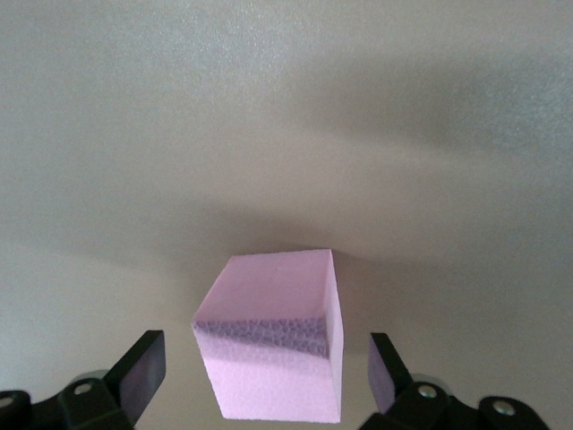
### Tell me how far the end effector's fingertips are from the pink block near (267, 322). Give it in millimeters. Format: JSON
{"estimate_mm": 32}

